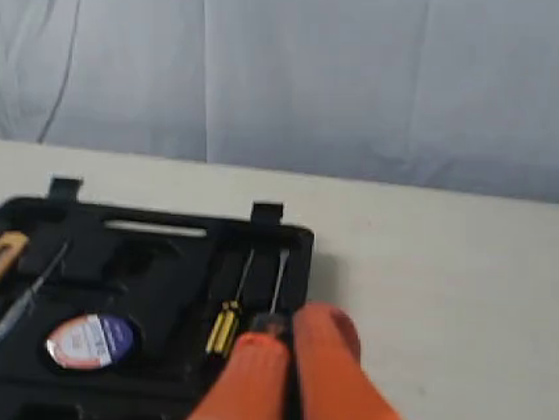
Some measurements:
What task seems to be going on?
Handling tools in a tool case
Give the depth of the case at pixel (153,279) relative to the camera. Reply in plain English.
In camera coordinates, the case at pixel (153,279) has a depth of 50.1 cm.
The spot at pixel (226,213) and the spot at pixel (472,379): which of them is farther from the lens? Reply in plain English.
Given the spot at pixel (226,213) and the spot at pixel (472,379), the farther one from the lens is the spot at pixel (226,213).
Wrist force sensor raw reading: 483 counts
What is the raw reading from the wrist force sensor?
483 counts
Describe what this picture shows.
Orange gripper fingers reach toward a black case holding screwdrivers, a round roll of tape and other tools on a pale table, with a light grey fabric backdrop behind.
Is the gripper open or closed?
The orange gripper fingers look closed or nearly closed.
